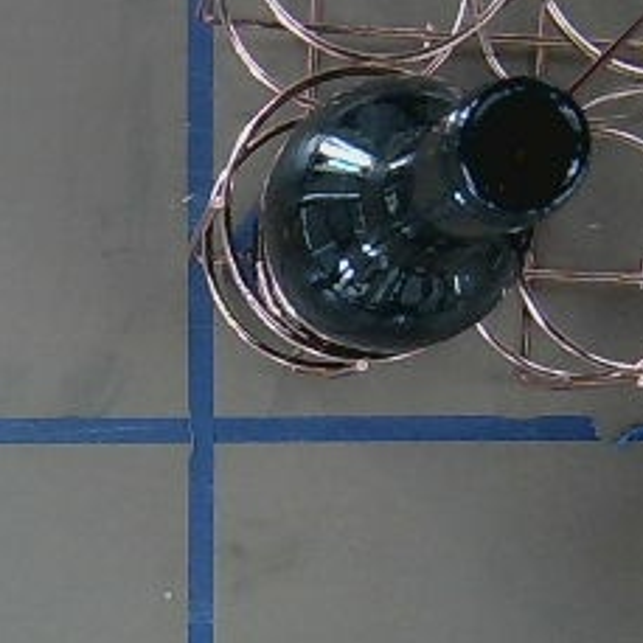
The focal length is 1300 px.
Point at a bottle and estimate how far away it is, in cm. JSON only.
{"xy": [408, 192], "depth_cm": 29.1}
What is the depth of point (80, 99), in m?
0.493
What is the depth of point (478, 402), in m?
0.505
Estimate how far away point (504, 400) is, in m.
0.505
